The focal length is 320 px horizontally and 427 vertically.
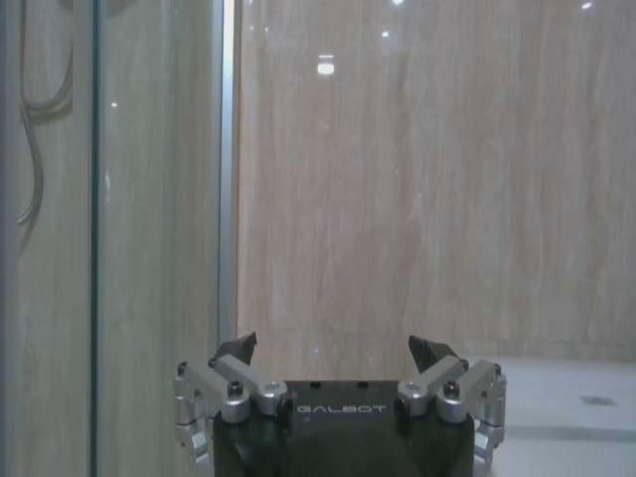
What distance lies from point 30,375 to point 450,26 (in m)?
1.003

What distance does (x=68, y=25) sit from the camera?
664mm

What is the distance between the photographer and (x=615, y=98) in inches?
24.12

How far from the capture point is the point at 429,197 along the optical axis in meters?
0.619

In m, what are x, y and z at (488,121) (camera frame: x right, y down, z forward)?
(0.337, -0.187, 0.625)

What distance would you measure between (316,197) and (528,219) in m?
0.411

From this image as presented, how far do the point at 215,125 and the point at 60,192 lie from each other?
14.06 inches

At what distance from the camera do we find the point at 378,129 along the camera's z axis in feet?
2.077

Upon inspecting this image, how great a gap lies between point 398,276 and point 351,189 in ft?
0.515

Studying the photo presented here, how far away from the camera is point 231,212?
0.601 m

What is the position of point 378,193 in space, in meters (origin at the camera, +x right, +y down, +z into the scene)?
(0.116, -0.079, 0.624)

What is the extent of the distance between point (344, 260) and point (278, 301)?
13.9 centimetres

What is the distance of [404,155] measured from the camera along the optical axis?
62.7 cm

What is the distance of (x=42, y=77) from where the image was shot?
66.8 centimetres

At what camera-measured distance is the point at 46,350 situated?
0.648m

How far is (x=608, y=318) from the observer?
1.923 ft

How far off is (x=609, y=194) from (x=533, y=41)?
0.882 feet

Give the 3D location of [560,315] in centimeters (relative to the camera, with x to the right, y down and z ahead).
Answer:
(45.7, 9.6, 59.1)
